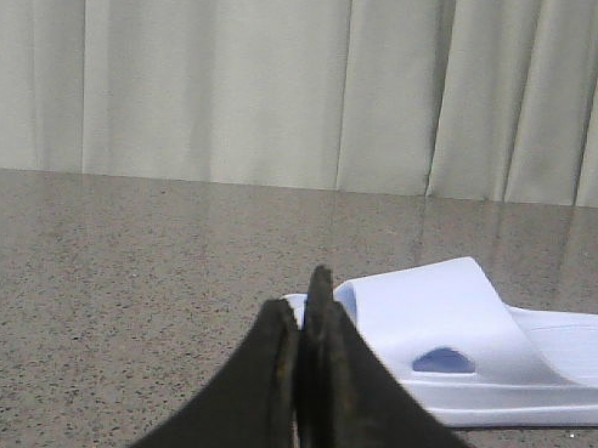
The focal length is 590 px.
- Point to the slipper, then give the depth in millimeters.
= 502,336, 298 millimetres
